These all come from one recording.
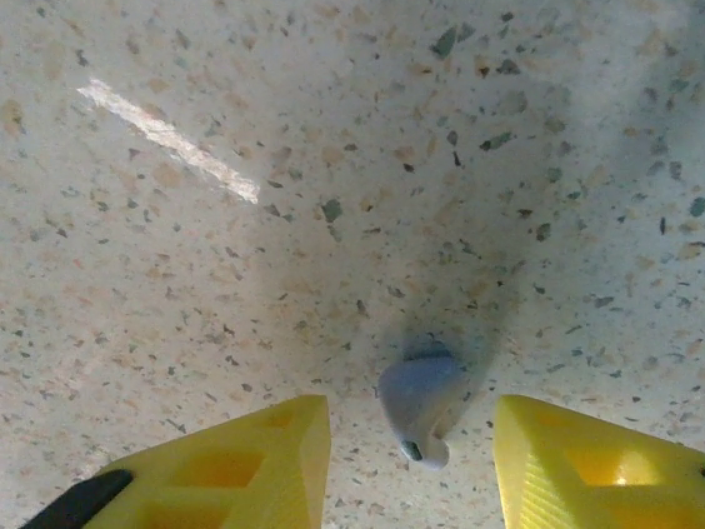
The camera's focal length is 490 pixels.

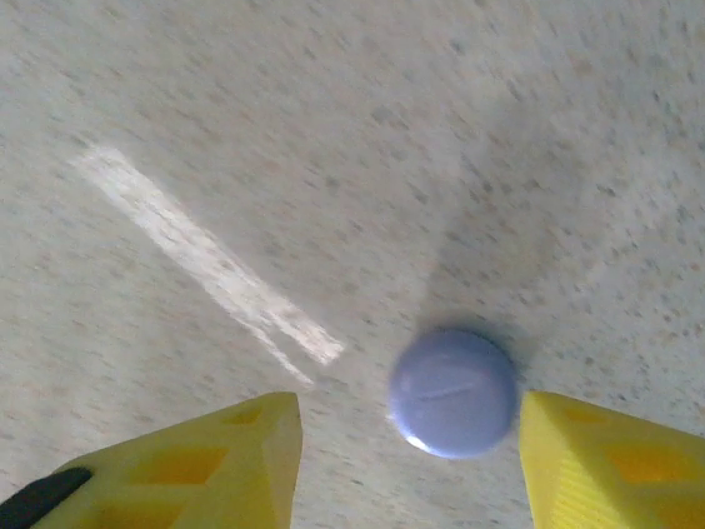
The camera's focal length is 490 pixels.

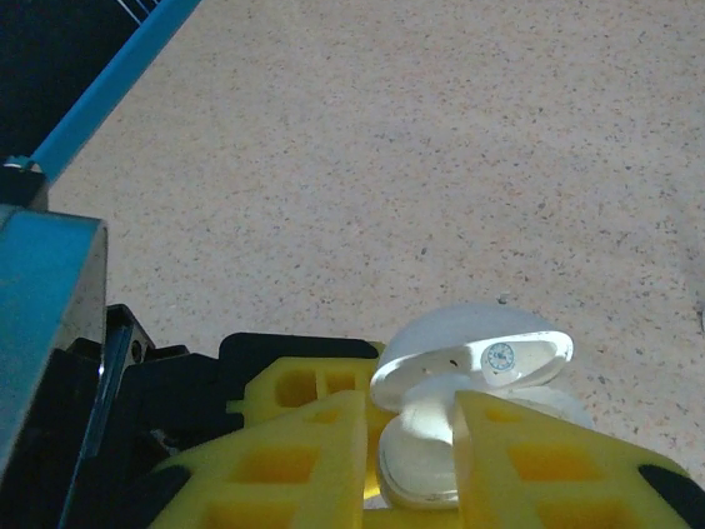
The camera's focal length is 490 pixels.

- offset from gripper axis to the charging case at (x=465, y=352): 0.012 m right, 0.002 m up
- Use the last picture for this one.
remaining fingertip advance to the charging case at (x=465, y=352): 0.016 m
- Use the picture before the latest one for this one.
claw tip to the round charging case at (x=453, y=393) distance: 0.089 m
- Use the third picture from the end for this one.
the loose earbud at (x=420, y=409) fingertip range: 0.003 m
